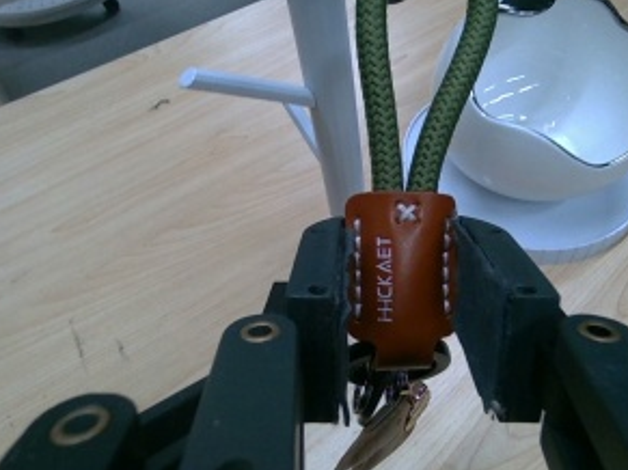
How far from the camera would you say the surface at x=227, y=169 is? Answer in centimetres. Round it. 36 centimetres
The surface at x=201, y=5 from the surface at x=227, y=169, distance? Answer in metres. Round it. 1.69 metres
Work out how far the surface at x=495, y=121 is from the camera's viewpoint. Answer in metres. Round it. 0.24 metres
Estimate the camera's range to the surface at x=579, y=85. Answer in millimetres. 303 millimetres
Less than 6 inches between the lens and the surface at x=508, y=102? no
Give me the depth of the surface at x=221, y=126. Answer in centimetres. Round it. 40 centimetres
